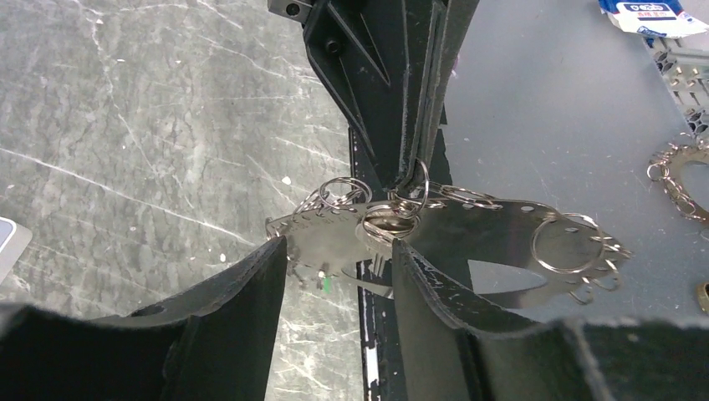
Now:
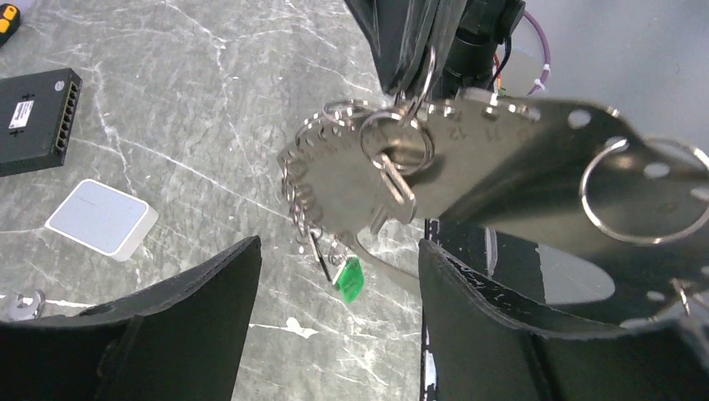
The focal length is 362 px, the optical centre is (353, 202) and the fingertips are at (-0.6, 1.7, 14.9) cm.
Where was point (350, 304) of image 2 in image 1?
[284, 311]
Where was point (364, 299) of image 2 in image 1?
[297, 303]
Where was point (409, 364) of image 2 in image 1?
[350, 364]
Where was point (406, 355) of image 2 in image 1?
[347, 355]
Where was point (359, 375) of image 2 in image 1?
[300, 384]
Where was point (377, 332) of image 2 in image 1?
[315, 336]
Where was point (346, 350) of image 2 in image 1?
[284, 360]
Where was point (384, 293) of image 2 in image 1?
[318, 294]
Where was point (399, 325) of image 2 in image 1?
[336, 325]
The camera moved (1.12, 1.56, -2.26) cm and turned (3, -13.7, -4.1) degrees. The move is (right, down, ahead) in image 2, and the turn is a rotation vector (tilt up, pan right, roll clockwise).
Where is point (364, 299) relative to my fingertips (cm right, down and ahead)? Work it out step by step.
In image 1: (297, 303)
Lens distortion: small
Corrected for the turn = (297, 303) rotated by (-3, 13.7, 4.1) degrees = (376, 321)
Disparity in y = 321 - 299 = 22 px
Pixels from centre = 321 - 202 = 119 px
Depth = (focal length × move down - pixels from centre × move ahead) / disparity = (362 × 1.56 - 119 × (-2.26)) / 22 = (564.72 - (-268.94)) / 22 = 833.66 / 22 = 37.9 cm
Right of the camera = (x - centre x) × depth / focal length = (364 - 353) × 37.9 / 362 = 1.2 cm
Down from the camera = (y - centre y) × depth / focal length = (299 - 202) × 37.9 / 362 = 10.2 cm
Offset = (right, down, depth) - fingertips = (1.2, 10.2, 37.9) - (-0.6, 1.7, 14.9) = (1.8, 8.5, 23.0) cm
Between the fingers? no
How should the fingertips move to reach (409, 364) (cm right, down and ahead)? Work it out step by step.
In image 1: (350, 364)
Lens distortion: small
Corrected for the turn = (350, 364) rotated by (-3, 13.7, 4.1) degrees = (426, 394)
Disparity in y = 394 - 364 = 30 px
Pixels from centre = 394 - 202 = 192 px
Depth = (focal length × move down - pixels from centre × move ahead) / disparity = (362 × 1.56 - 192 × (-2.26)) / 30 = (564.72 - (-433.92)) / 30 = 998.64 / 30 = 33.3 cm
Right of the camera = (x - centre x) × depth / focal length = (409 - 353) × 33.3 / 362 = 5.2 cm
Down from the camera = (y - centre y) × depth / focal length = (364 - 202) × 33.3 / 362 = 14.9 cm
Offset = (right, down, depth) - fingertips = (5.2, 14.9, 33.3) - (-0.6, 1.7, 14.9) = (5.8, 13.2, 18.4) cm
Between the fingers? no
